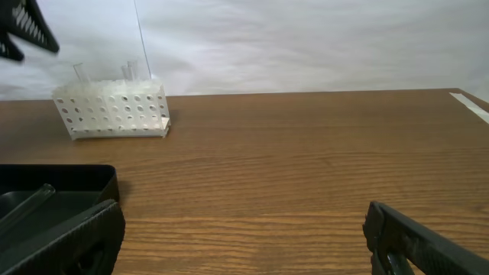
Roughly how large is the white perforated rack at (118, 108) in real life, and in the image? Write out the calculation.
Real size ≈ 18.7 cm
Edge pixels: (58, 111), (167, 107)
Apparent size = √((167 − 58)² + (111 − 107)²) = 109 px
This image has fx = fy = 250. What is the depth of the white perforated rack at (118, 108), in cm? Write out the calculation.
Distance from the camera = focal length × real size / apparent size = 250 × 18.7 / 109 = 42.9 cm
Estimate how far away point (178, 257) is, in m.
0.26
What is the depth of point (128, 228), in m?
0.10
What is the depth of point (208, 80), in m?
0.60
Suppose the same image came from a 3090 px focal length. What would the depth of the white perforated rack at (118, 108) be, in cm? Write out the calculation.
Distance from the camera = focal length × real size / apparent size = 3090 × 18.7 / 109 = 530.1 cm
